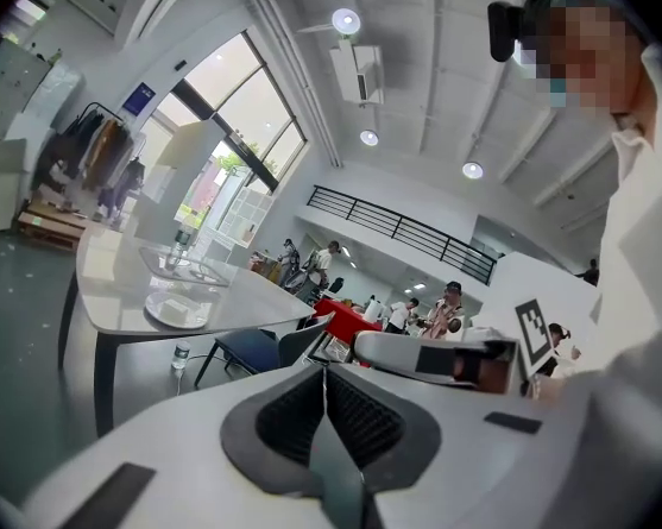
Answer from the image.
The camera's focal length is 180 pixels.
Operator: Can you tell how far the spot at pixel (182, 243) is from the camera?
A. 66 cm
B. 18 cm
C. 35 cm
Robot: A
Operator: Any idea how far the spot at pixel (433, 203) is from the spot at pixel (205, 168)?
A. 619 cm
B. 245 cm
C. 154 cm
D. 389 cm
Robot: A
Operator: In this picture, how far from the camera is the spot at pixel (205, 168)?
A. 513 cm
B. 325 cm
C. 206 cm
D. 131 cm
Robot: B
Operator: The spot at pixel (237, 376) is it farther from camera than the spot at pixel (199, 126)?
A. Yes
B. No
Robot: B
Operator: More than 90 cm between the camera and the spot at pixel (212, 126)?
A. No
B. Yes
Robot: B
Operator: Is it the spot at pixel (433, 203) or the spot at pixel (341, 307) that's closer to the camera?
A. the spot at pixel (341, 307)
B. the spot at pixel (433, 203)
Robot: A
